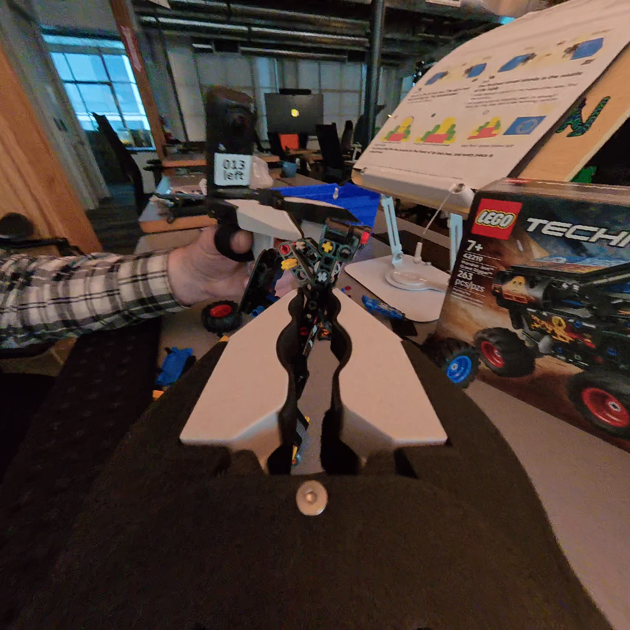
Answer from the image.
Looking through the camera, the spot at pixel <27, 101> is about 58.7 cm away.
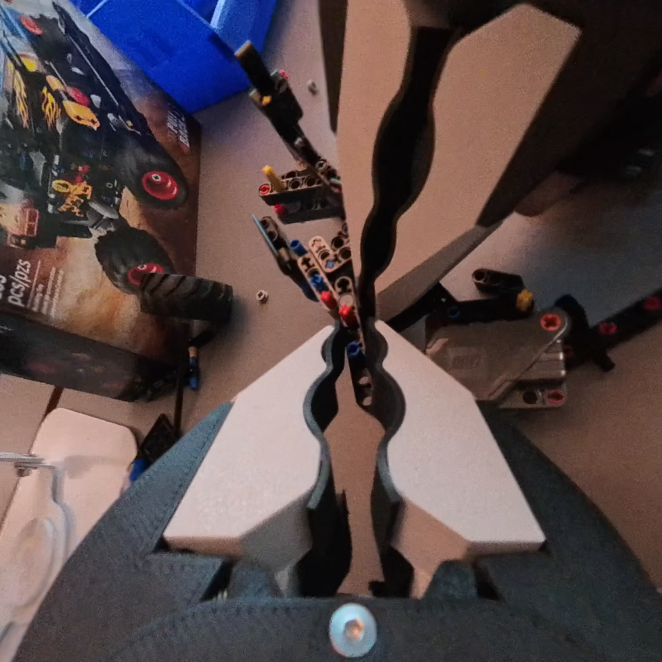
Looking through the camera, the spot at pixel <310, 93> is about 31.4 cm away.
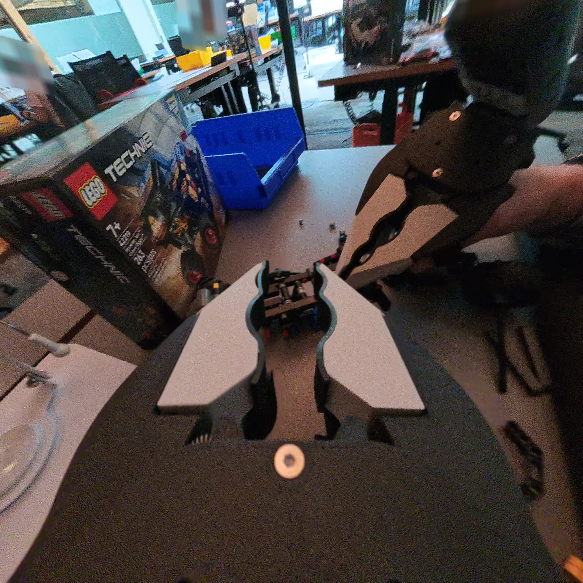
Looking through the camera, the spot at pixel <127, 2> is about 463.5 cm away.
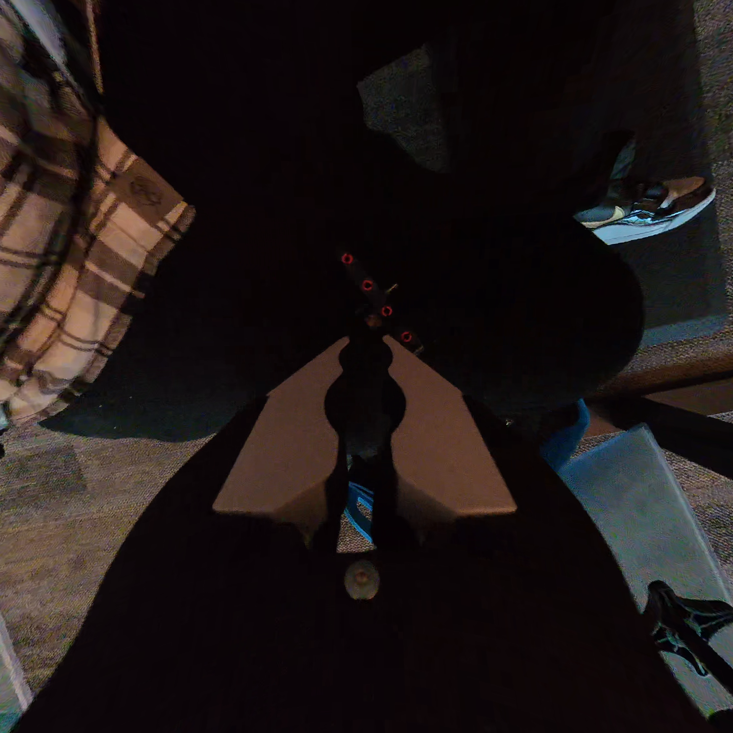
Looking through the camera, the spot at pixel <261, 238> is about 14.9 cm away.
